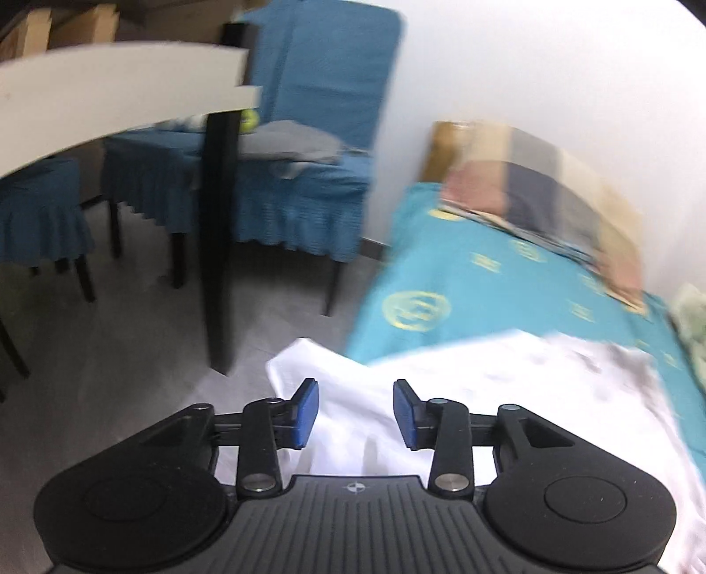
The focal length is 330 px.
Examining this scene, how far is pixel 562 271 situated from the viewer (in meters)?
0.635

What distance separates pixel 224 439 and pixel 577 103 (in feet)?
3.991

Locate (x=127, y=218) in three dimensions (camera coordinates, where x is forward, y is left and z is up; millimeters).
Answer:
(1102, 963, 381)

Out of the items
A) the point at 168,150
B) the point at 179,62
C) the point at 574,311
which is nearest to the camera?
the point at 179,62

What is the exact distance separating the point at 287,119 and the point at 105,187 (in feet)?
2.057

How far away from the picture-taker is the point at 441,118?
905 mm

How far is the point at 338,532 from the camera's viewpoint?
0.149ft

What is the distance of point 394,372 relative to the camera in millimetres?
288

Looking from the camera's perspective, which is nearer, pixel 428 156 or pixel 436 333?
pixel 436 333

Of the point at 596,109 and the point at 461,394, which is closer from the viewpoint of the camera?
the point at 461,394

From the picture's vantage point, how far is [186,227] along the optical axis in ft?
2.431

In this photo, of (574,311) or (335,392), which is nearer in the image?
(335,392)

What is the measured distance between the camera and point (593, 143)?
785mm

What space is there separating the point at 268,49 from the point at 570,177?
98.0 cm

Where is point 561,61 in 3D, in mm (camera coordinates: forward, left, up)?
(674, -648, 791)

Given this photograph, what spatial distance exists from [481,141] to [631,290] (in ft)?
1.975

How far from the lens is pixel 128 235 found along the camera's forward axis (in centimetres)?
102.1

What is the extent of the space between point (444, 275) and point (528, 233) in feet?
1.294

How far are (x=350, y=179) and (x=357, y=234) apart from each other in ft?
0.499

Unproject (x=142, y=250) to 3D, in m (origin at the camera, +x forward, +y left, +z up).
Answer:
(0.977, 0.759, 0.210)

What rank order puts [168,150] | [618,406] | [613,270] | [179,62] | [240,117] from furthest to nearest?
[613,270] → [168,150] → [240,117] → [618,406] → [179,62]

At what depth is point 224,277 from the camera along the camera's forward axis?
1.887 feet

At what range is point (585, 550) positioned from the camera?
0.033 metres
